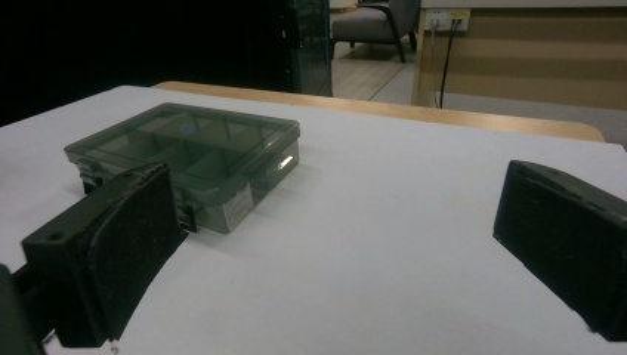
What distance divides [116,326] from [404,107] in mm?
513

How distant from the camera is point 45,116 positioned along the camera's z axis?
0.53m

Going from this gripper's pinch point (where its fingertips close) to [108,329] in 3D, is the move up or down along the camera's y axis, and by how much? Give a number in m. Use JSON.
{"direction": "down", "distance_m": 0.023}

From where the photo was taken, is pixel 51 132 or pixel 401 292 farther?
pixel 51 132

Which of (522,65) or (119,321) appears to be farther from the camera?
(522,65)

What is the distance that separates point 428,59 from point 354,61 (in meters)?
2.11

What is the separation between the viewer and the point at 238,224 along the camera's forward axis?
273mm

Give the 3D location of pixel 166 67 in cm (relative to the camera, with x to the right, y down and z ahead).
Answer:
(-55.3, -41.5, 120.7)

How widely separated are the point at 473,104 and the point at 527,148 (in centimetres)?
193.3

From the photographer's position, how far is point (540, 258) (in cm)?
7.6

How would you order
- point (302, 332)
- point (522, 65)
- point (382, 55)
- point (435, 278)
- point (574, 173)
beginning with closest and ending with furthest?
point (302, 332), point (435, 278), point (574, 173), point (522, 65), point (382, 55)

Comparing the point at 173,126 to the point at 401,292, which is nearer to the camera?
the point at 401,292

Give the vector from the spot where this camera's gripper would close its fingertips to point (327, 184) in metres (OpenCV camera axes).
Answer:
(0.005, 0.000, 0.203)

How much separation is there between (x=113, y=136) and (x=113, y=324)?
1.103ft

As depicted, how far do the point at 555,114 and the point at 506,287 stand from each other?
227.2 centimetres

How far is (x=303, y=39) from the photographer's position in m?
1.74

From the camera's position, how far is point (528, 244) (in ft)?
0.26

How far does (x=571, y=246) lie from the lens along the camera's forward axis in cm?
6.8

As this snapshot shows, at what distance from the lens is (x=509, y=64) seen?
132.0cm

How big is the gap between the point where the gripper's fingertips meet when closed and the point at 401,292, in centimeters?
12.3

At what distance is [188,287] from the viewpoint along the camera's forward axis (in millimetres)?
219

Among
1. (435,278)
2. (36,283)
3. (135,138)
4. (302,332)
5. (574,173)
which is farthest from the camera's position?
(135,138)

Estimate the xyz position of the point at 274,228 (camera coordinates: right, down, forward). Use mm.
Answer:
(-32, 42, 266)

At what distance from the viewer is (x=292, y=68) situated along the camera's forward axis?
5.535 ft

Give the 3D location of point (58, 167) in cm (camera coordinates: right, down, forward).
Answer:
(-30.3, -1.1, 38.0)

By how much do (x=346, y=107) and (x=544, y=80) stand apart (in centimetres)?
118.8

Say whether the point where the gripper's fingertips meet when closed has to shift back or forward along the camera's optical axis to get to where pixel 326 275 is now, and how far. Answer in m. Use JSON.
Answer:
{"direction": "forward", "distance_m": 0.108}
